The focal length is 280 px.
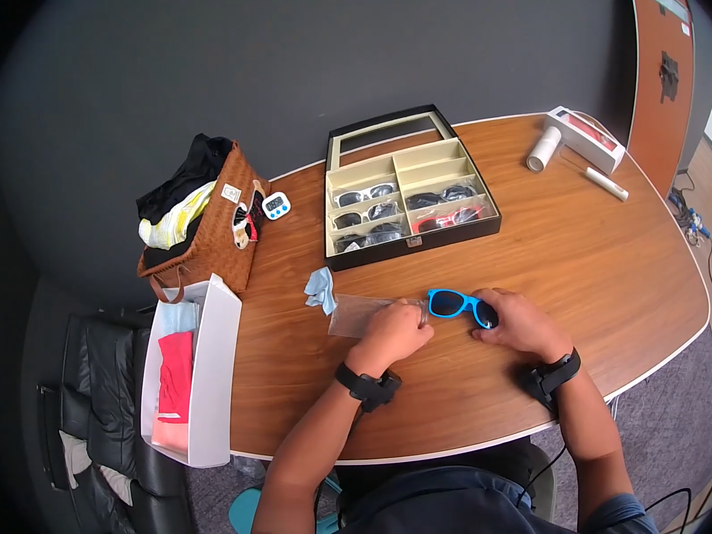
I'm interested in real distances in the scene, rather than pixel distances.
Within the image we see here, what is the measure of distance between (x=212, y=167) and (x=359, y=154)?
388 millimetres

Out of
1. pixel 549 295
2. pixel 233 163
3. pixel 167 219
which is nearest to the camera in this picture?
pixel 549 295

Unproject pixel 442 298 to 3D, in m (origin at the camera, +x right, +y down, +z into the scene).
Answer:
(0.148, 0.055, 0.454)

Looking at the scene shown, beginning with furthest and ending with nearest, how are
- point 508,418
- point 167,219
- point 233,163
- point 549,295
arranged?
1. point 233,163
2. point 167,219
3. point 549,295
4. point 508,418

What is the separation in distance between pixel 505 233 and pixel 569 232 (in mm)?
138

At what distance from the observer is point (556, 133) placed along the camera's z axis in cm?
46.9

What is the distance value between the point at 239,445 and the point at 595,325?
69.4 centimetres

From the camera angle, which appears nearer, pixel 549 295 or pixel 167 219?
pixel 549 295

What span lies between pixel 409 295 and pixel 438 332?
0.08m

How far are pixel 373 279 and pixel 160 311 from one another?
1.672 ft

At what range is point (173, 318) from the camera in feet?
1.75

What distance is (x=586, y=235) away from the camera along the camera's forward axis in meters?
0.39

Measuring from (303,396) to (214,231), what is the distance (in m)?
0.36

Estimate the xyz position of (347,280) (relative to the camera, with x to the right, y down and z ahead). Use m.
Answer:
(-0.017, 0.026, 0.533)

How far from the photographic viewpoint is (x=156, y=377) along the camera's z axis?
1.521ft

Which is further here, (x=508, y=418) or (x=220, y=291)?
(x=220, y=291)

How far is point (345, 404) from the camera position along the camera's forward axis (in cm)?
32.2

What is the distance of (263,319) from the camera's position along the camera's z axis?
0.55 metres

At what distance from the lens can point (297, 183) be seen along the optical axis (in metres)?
0.72

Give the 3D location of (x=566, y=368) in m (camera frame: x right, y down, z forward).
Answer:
(0.266, 0.131, 0.255)

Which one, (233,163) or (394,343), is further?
(233,163)

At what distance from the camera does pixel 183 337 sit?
0.46 meters

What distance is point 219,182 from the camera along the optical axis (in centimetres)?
54.6
